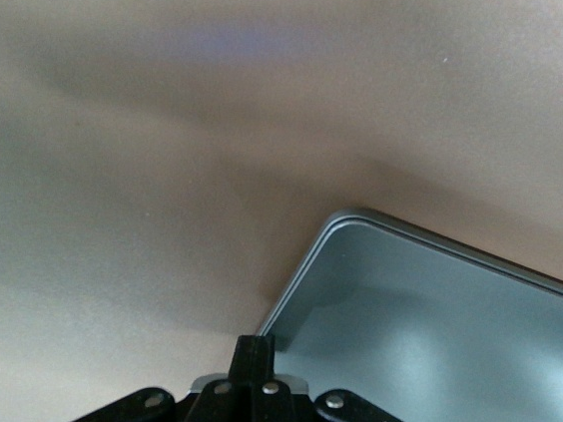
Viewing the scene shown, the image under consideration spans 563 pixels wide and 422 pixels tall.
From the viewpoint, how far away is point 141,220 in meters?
0.135

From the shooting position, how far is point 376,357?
17.2 cm

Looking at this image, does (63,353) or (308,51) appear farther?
(63,353)

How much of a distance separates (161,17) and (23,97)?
4.8 centimetres

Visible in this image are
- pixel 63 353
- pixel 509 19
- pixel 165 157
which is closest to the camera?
pixel 509 19

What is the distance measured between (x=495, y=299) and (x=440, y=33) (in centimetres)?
10.5

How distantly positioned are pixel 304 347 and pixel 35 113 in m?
0.133

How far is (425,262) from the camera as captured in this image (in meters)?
0.141

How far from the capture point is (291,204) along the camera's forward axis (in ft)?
0.429

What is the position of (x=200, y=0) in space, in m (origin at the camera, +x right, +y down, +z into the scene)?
(-0.020, -0.052, 0.096)

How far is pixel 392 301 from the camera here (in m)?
0.151

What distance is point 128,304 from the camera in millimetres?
159

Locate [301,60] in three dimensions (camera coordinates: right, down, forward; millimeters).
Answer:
(6, -41, 104)

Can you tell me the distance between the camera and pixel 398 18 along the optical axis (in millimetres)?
98

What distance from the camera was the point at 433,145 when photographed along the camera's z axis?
0.118 m

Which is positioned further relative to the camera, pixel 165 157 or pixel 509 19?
pixel 165 157

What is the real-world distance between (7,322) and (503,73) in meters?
0.209

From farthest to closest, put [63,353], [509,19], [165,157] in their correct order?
[63,353] > [165,157] > [509,19]

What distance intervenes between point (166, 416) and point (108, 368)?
9.7cm

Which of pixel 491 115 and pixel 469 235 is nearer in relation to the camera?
pixel 491 115

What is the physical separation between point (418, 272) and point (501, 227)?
0.107 ft

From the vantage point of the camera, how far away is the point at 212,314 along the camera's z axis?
16.2 centimetres

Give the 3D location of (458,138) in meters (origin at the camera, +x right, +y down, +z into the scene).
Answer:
(0.054, -0.022, 0.117)
